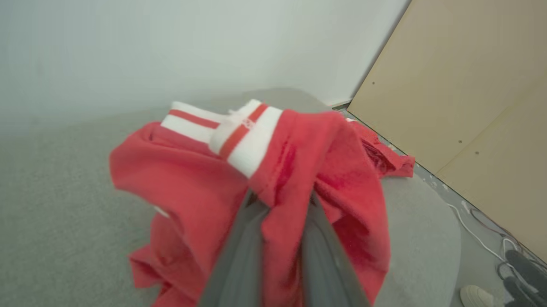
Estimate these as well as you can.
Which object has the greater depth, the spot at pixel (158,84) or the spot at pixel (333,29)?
the spot at pixel (333,29)
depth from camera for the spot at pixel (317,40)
31.4 in
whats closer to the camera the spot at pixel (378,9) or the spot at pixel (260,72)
the spot at pixel (260,72)
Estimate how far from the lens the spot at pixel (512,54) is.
30.1 in
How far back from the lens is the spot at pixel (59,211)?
7.9 in
